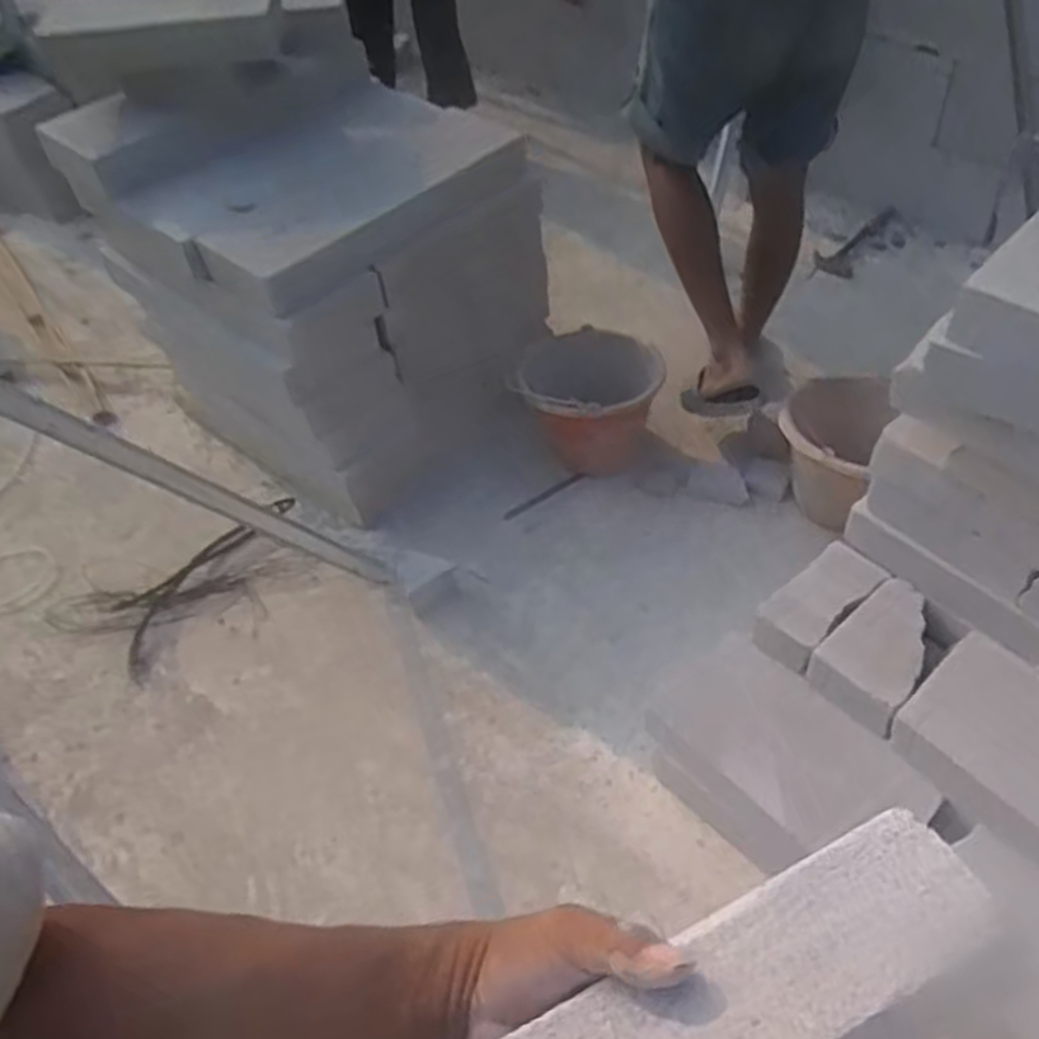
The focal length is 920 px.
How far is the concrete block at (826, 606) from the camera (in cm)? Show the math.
Edges: (858, 554), (768, 655)
True span: about 20.2 cm
Apparent span = sqrt((858 - 768)^2 + (655 - 554)^2) = 135 px
Depth = focal length * true span / apparent span = 920 * 20.2 / 135 = 137.7 cm
